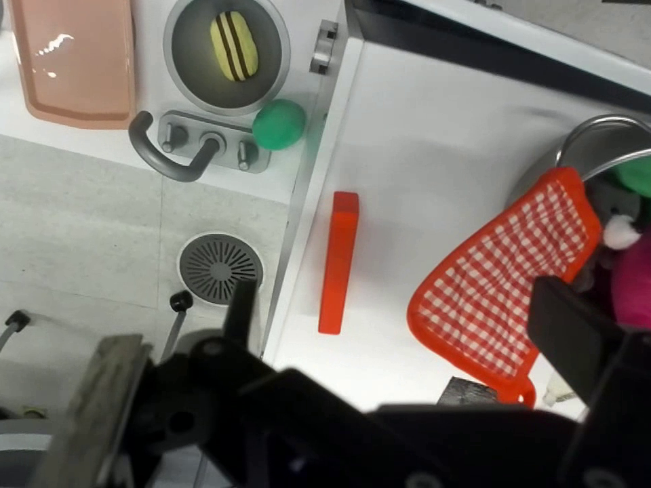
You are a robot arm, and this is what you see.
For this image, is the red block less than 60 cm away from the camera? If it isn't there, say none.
yes
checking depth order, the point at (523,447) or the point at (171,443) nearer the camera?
The point at (523,447) is closer to the camera.
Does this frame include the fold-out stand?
no
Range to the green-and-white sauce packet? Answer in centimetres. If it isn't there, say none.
none
